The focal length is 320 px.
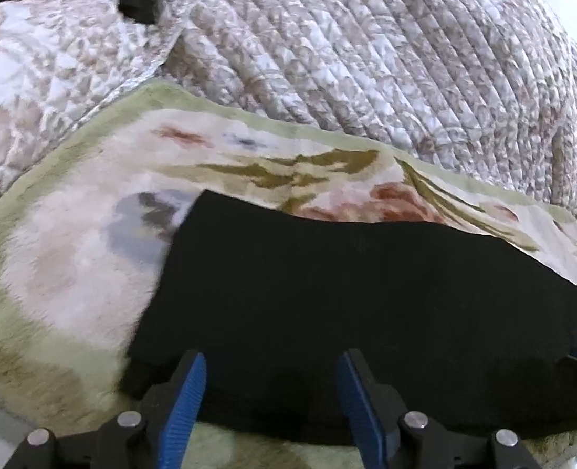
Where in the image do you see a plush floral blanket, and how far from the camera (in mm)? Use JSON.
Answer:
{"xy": [54, 279], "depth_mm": 137}

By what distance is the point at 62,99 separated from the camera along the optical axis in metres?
0.236

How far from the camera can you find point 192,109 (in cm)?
40.9

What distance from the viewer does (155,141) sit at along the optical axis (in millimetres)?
288

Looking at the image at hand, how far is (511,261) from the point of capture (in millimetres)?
281

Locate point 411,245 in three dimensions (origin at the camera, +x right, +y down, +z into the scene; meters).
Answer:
(0.100, 0.007, 0.249)

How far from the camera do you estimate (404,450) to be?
0.063 m

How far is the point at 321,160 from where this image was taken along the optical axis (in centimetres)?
38.3

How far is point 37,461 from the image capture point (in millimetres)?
43

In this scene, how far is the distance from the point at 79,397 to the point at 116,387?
1.7 cm

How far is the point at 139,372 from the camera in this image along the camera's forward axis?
0.370ft

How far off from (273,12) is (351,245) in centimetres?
42.6

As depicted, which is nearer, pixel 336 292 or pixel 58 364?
pixel 58 364

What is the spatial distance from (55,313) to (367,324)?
0.164 metres

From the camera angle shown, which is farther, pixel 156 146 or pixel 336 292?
pixel 156 146

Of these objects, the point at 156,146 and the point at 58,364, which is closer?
the point at 58,364

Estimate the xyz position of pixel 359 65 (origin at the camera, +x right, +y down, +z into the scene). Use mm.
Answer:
(122, -289, 486)

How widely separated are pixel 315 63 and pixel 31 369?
52.5 centimetres

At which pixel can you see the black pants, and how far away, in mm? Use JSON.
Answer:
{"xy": [369, 321], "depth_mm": 171}

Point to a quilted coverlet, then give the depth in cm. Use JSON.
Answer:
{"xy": [354, 42], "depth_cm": 47.2}
